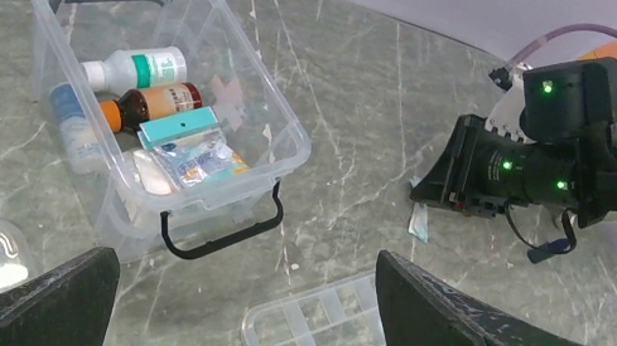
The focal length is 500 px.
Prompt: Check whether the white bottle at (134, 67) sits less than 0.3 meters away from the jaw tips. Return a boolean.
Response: False

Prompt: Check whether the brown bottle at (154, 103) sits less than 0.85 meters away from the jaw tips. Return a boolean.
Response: True

